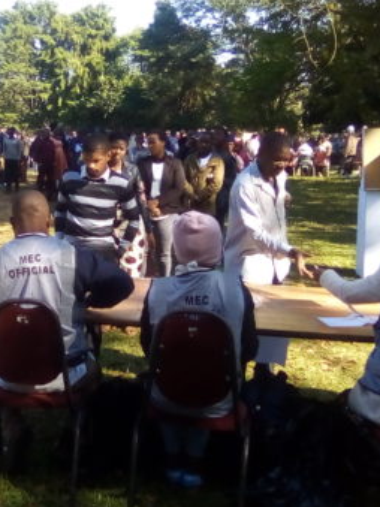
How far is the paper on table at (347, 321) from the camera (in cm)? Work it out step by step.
Edges: (317, 318), (377, 318)
Actual span ≈ 31.1 cm
Apparent span = 377 - 317 = 60 px
Focal length ≈ 780 px
Depth = focal length × actual span / apparent span = 780 × 31.1 / 60 = 404.3 cm
